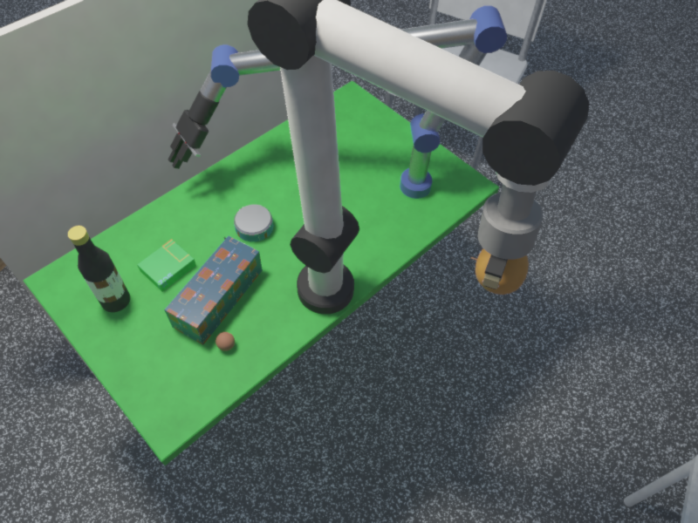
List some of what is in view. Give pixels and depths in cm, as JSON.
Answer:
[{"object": "can", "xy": [253, 223], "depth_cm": 132.1}]

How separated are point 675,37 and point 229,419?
2.969 meters

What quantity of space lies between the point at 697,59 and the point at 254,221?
2824mm

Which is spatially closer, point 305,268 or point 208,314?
point 208,314

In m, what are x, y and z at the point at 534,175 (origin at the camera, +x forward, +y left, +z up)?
(0.688, -0.211, 0.098)

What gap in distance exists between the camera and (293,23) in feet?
2.306

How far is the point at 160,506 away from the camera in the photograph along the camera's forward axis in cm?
182.1

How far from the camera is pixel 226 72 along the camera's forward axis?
119.3 cm

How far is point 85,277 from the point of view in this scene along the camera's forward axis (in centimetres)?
112.3

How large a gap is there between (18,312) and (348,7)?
193.2cm

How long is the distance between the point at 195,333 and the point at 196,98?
1.570 ft

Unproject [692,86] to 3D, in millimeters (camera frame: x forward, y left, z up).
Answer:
(2973, -1687, 859)

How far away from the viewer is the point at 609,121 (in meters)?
2.817

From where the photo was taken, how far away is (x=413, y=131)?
4.209 ft

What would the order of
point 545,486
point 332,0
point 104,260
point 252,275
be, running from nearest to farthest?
1. point 332,0
2. point 104,260
3. point 252,275
4. point 545,486

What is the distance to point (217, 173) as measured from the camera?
4.744 ft

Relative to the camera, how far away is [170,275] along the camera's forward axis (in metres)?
1.250

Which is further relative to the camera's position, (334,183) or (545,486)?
(545,486)
